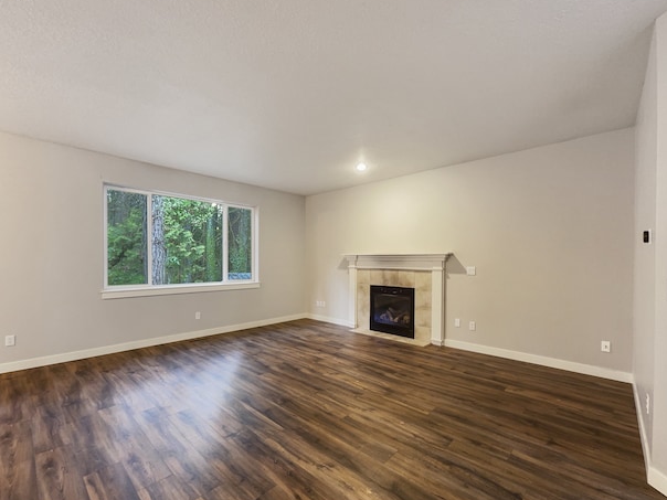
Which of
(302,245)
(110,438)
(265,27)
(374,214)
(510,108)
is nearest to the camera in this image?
(265,27)

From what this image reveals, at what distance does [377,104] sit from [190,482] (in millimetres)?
3053

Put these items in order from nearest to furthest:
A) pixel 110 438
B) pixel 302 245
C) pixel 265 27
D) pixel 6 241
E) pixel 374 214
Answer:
pixel 265 27 → pixel 110 438 → pixel 6 241 → pixel 374 214 → pixel 302 245

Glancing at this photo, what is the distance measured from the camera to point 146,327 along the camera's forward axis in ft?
14.5

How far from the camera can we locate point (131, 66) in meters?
2.19

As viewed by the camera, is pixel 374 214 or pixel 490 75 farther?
pixel 374 214

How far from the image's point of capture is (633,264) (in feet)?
10.2

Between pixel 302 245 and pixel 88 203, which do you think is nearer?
pixel 88 203

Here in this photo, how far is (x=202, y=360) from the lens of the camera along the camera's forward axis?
383 centimetres

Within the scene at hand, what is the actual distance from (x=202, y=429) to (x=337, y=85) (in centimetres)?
285

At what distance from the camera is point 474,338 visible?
4223mm

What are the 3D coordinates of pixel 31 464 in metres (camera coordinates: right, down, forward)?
(-1.88, 1.33, 1.91)

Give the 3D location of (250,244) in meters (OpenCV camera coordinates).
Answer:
(-1.62, -0.11, 5.91)

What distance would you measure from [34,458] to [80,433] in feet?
0.94

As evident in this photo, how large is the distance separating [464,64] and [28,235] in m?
4.83

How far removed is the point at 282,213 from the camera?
625 centimetres

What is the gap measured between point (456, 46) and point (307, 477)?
9.29 feet

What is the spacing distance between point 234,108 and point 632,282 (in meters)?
4.35

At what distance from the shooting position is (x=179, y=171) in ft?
15.7

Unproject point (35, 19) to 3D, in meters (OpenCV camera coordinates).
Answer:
(-1.71, -1.33, 1.75)

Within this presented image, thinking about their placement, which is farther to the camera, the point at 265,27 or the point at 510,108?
the point at 510,108

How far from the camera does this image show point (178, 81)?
2.37 metres

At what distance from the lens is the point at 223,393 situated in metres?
2.90
